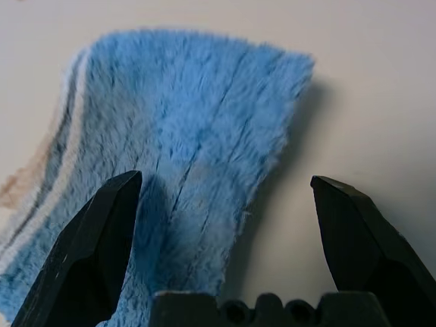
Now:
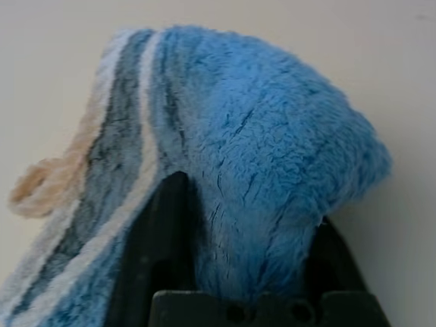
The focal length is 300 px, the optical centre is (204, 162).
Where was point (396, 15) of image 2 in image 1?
out of view
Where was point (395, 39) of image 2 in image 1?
out of view
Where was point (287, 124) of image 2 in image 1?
moved
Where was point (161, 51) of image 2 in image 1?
moved
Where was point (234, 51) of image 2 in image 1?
moved
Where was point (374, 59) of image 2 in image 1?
out of view
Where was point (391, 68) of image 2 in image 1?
out of view
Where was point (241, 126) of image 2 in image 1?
moved
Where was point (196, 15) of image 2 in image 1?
out of view
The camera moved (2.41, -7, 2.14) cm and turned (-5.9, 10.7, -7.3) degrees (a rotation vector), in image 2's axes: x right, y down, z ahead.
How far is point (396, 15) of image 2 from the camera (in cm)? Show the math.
Same point in image 1: out of view, so can't triangulate
Estimated depth: about 13.8 cm
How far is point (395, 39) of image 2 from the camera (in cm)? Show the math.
Same point in image 1: out of view, so can't triangulate
Estimated depth: about 13.5 cm
